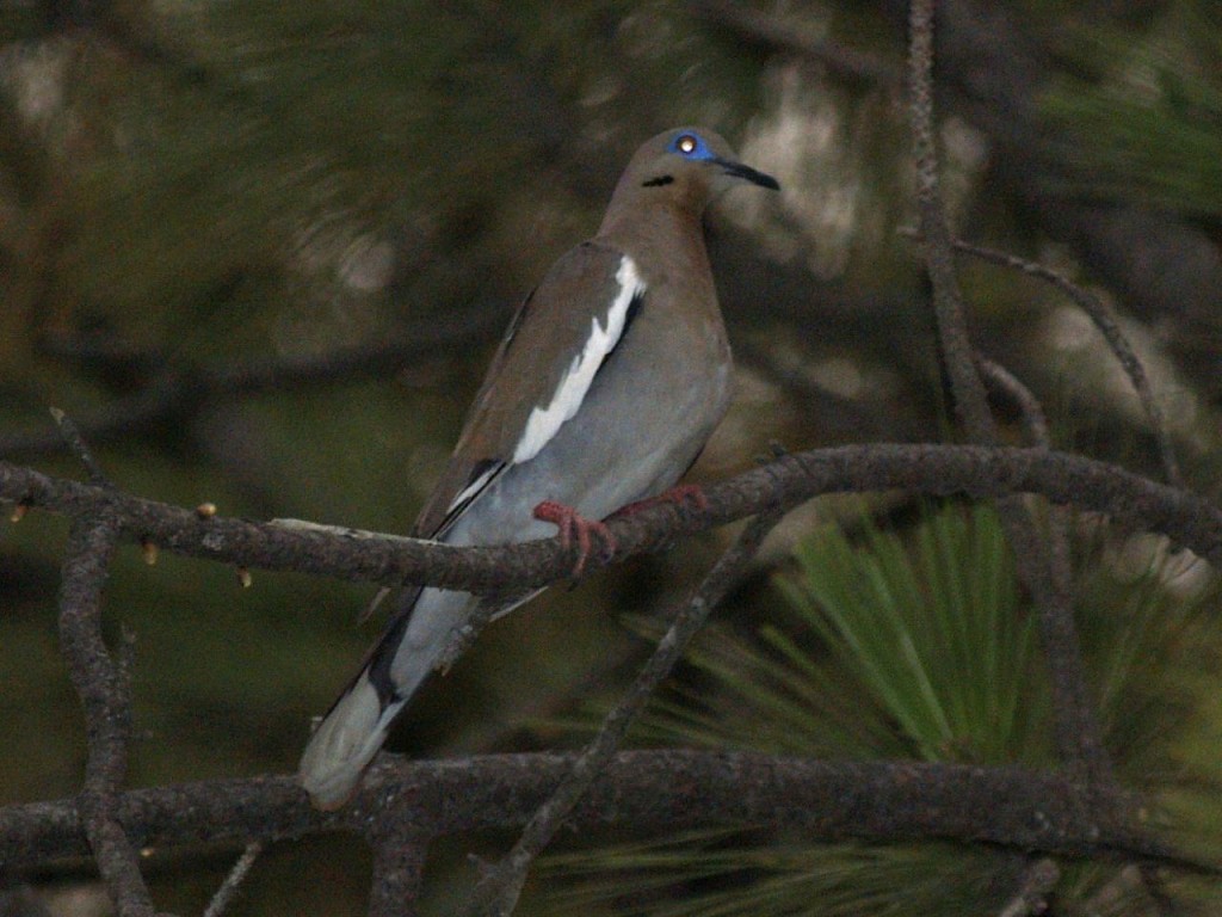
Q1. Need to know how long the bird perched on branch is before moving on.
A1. 284 millimeters

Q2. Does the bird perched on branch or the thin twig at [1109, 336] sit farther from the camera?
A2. the bird perched on branch

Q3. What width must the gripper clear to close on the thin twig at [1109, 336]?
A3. 6 millimeters

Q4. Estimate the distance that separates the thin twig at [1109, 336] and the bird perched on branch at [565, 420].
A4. 235 millimeters

